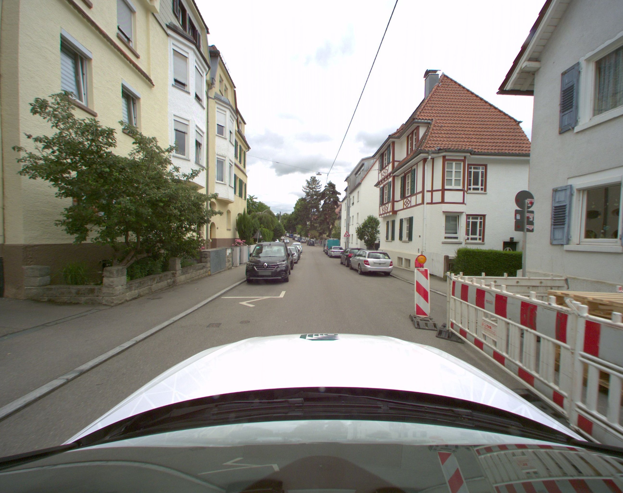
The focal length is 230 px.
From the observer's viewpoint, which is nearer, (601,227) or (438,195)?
(601,227)

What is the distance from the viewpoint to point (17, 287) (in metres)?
5.44

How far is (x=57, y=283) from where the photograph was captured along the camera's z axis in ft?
20.1

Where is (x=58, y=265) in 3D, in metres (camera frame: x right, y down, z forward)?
(-6.79, 0.54, 6.15)

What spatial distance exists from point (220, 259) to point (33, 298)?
7.07 metres

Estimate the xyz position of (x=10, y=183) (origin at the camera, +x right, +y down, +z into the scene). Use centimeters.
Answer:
(-712, -142, 543)

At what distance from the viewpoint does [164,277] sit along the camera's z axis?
7.48 metres

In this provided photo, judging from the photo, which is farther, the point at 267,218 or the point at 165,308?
the point at 267,218

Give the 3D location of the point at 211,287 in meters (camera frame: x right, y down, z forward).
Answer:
(-3.77, 1.49, 8.42)

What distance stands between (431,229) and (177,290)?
1325 centimetres

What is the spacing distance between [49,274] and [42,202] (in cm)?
177

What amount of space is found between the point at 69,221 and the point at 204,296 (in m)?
4.15

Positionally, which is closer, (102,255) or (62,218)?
(62,218)

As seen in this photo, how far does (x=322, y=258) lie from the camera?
27.3 m

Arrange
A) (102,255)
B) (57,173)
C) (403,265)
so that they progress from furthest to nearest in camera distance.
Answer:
1. (403,265)
2. (102,255)
3. (57,173)

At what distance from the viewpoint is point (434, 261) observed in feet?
40.6

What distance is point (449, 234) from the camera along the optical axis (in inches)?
537

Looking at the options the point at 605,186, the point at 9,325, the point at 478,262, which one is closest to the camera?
the point at 9,325

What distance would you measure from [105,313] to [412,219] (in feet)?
49.6

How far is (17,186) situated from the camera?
5406 millimetres

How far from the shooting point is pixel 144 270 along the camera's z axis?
711cm

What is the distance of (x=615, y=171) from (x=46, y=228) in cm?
1348

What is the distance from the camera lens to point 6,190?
5.40 metres
